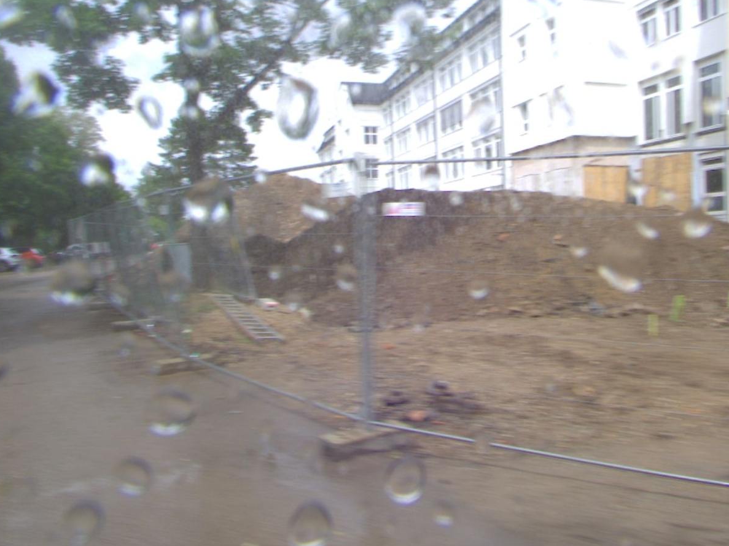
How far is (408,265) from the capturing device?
11.6 metres

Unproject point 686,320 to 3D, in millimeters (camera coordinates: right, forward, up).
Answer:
(4825, 8732, -688)

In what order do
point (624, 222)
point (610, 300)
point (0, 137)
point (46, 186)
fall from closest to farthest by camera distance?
point (610, 300), point (624, 222), point (0, 137), point (46, 186)

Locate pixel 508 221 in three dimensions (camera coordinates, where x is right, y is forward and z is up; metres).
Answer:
(2.88, 11.79, 0.99)

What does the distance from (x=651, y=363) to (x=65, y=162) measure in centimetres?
5758

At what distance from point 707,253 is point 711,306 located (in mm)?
1415

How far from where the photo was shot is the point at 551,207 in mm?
12284

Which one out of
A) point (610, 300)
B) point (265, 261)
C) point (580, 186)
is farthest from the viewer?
point (580, 186)

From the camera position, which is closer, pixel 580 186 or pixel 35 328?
pixel 35 328

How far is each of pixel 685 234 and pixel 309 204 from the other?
1733 centimetres

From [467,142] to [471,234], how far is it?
134 feet

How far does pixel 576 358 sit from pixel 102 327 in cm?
755

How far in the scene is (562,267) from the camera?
35.1 ft

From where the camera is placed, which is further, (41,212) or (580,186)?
(41,212)

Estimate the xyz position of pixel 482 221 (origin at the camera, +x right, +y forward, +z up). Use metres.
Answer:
(2.37, 11.89, 1.00)

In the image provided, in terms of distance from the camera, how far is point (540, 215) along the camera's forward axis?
1200 cm

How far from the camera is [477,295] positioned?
10321 millimetres

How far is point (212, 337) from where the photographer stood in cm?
916

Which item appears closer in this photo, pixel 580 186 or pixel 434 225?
pixel 434 225

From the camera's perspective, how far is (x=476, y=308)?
32.6 feet

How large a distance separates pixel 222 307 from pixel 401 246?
3.78 meters

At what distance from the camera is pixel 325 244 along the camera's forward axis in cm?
1440

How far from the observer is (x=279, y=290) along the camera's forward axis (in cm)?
1359
